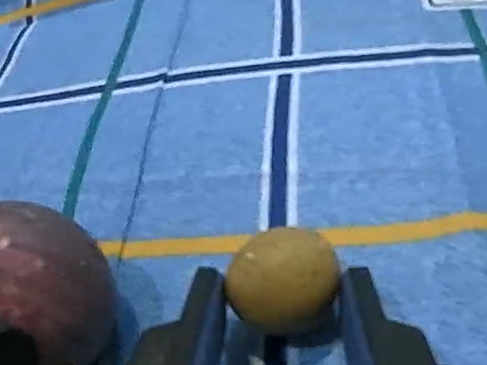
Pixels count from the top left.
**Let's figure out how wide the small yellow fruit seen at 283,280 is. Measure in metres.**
Around 0.024m across.

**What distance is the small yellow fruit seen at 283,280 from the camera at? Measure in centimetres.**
Close to 11.0cm.

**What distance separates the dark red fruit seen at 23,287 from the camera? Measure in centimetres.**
Somewhere near 10.4cm.

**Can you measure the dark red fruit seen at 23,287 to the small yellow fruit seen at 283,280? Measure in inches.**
Approximately 2.3in.

